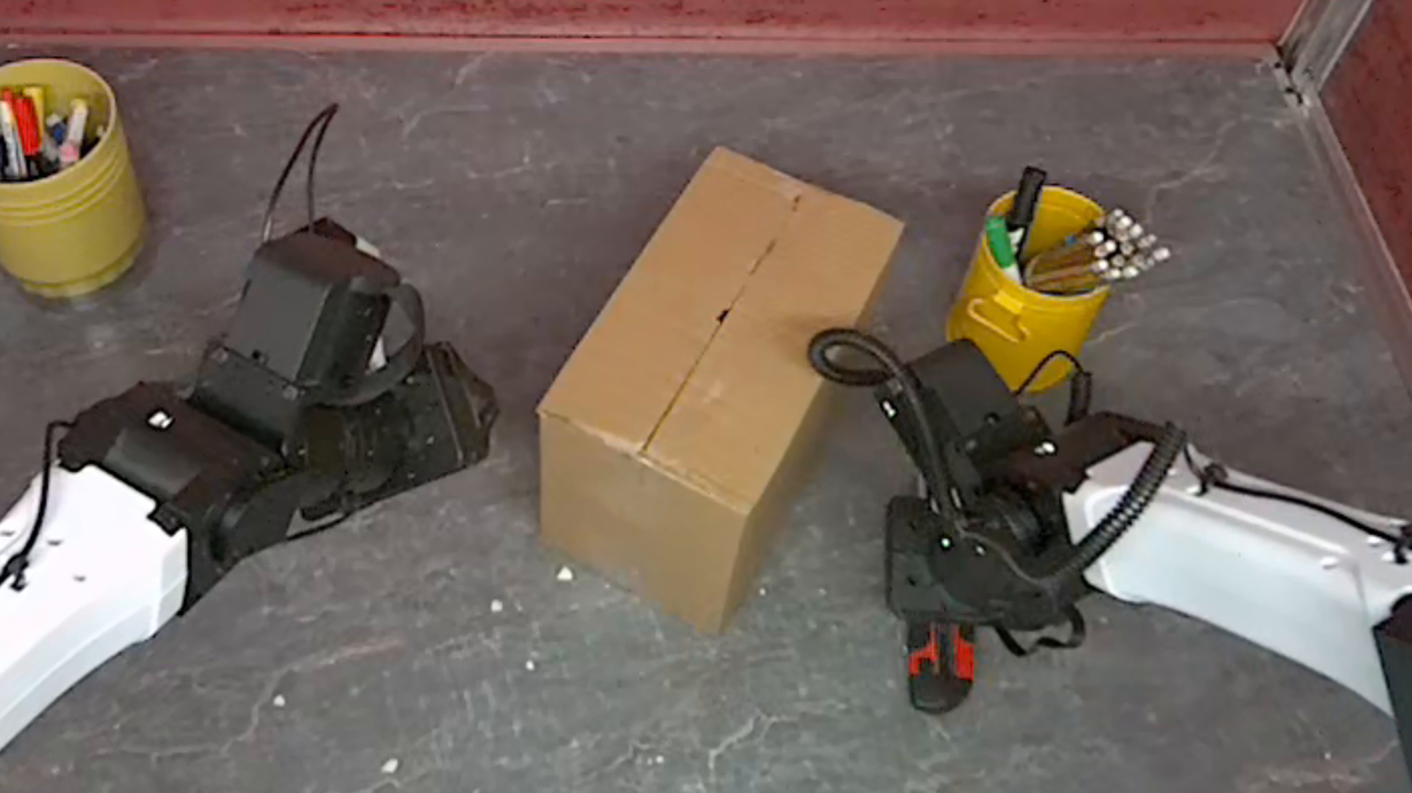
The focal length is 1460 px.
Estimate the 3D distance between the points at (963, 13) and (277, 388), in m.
0.812
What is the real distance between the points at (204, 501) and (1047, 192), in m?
0.645
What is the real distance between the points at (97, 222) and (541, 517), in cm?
35.6
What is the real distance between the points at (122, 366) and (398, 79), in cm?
32.6
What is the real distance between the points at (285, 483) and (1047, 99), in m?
0.819
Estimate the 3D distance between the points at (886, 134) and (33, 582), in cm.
82.3
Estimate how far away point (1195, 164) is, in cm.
116.7
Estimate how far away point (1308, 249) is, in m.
1.112
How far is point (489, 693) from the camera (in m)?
0.893
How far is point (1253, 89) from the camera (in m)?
1.208
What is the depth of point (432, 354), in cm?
74.0
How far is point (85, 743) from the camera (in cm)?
87.0
